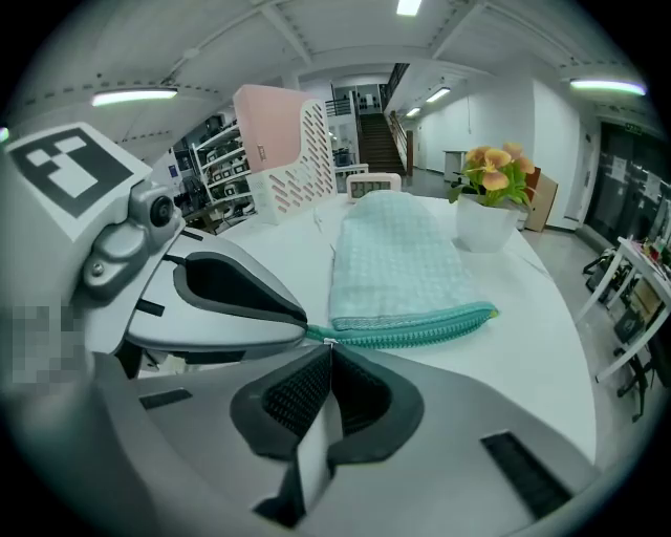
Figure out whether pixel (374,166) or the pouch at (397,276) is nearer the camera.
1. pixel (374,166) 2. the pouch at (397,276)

2

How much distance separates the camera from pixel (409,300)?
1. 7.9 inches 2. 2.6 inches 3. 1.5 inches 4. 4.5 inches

4

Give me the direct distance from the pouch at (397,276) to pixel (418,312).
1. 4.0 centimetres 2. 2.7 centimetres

1

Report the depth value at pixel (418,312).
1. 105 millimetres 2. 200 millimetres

1

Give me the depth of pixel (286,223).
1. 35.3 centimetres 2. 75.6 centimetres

1

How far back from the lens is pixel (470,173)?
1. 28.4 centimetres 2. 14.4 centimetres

2

